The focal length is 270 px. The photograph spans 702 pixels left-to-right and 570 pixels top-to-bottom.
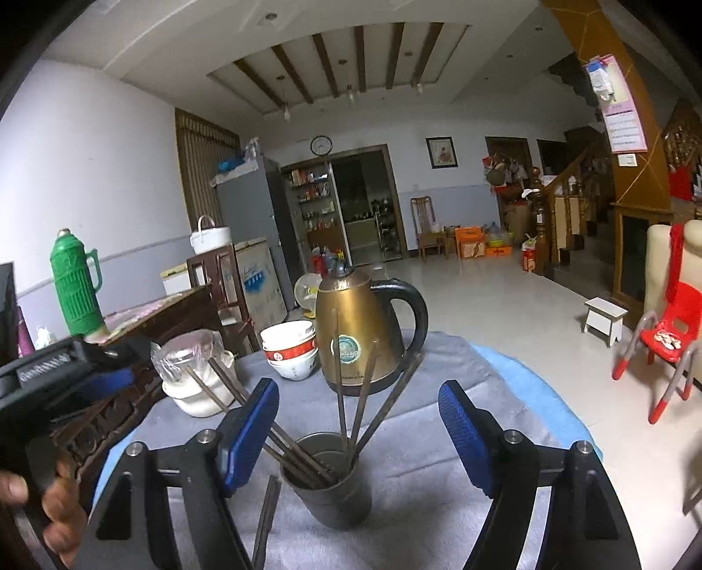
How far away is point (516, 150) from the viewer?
3.764 meters

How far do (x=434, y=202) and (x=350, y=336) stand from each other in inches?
175.91

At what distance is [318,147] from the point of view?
13.171ft

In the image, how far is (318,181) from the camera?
14.394ft

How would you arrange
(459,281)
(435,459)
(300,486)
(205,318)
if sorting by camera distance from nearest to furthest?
(300,486)
(435,459)
(205,318)
(459,281)

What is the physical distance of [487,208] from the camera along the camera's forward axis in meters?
4.194

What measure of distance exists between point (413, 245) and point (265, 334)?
4.348m

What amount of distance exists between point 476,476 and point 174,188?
2.787m

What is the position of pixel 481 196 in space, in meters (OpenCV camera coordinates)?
(2.252, -2.008, 4.134)

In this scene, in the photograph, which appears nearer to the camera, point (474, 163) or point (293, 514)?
point (293, 514)

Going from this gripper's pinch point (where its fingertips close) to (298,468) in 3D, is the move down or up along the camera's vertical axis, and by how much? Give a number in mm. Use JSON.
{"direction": "down", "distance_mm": 122}

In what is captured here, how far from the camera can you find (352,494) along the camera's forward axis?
22.1cm

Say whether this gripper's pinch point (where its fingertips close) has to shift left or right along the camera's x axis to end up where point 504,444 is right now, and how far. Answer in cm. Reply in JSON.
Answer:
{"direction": "right", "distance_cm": 4.5}

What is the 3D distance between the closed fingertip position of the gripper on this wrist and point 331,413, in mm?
351

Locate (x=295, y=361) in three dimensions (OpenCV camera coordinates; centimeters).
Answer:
(-11.9, 10.4, 52.4)

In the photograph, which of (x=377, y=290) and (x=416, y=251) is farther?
(x=416, y=251)

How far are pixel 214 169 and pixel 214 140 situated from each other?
0.458 metres

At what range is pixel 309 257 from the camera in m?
4.143

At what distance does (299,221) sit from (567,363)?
3740mm

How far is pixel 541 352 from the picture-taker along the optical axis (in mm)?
1355

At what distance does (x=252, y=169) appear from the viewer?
2502 mm

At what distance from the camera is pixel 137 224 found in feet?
4.792

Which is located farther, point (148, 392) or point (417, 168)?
point (417, 168)

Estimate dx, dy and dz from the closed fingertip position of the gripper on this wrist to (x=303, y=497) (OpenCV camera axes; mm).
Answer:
(-53, 150, 88)

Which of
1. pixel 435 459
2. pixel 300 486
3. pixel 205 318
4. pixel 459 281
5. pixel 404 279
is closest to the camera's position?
pixel 300 486

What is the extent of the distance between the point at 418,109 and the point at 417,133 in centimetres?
47.0

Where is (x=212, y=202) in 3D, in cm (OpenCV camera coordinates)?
(-162.3, -121.1, 257.1)
